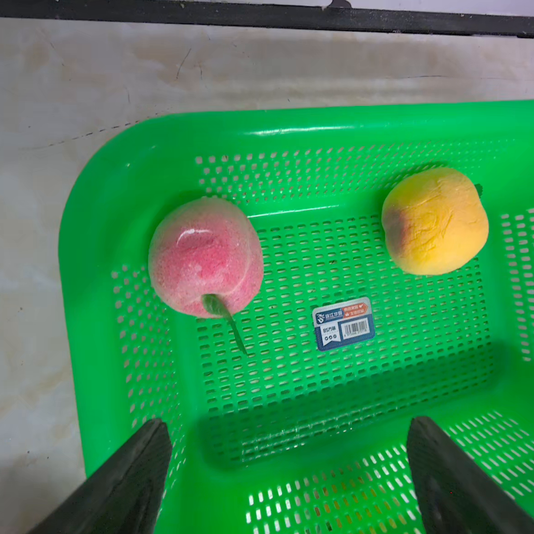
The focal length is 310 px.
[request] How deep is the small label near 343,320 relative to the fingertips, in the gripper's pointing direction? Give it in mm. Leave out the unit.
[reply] 149
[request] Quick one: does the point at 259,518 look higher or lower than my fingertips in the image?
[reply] lower
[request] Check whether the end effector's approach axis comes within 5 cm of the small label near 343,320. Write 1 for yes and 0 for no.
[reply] 0
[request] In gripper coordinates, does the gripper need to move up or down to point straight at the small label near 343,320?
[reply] down
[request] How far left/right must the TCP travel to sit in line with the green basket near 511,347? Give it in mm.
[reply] right by 221
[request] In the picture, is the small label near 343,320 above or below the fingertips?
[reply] above
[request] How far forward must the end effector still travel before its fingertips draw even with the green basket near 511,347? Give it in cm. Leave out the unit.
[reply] 16.9
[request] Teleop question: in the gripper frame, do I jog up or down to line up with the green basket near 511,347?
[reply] down
